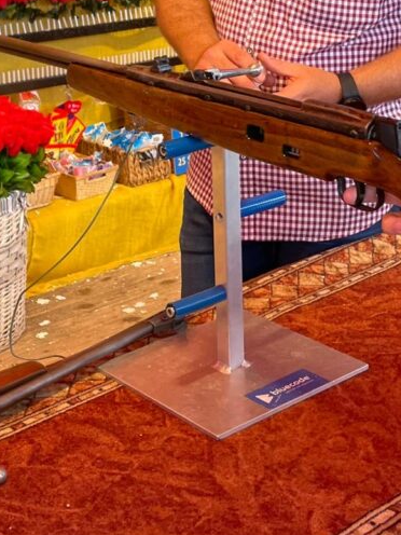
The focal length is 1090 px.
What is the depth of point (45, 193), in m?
3.381
